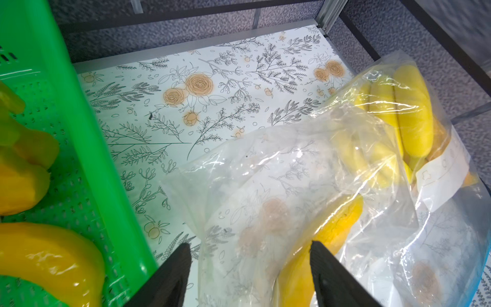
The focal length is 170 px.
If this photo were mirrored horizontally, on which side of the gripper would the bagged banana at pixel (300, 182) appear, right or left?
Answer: left
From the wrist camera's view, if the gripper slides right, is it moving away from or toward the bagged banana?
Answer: toward
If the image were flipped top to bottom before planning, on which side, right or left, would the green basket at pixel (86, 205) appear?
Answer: left
